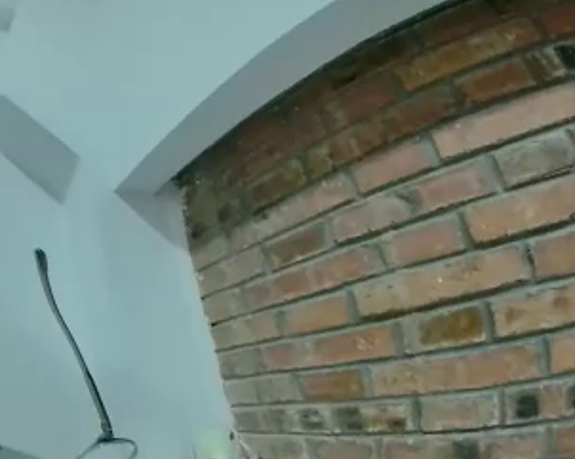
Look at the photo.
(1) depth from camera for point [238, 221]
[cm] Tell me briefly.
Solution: The depth of point [238, 221] is 55 cm.
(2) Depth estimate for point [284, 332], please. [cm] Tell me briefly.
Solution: The distance from the camera to point [284, 332] is 47 cm.
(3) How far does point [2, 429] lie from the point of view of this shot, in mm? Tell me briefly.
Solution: The z-distance from the camera to point [2, 429] is 248 mm.
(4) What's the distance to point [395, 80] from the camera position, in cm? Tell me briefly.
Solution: The depth of point [395, 80] is 45 cm.
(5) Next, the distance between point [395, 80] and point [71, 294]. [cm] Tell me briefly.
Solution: From point [395, 80] to point [71, 294] it is 70 cm.
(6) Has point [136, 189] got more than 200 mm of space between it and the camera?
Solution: yes
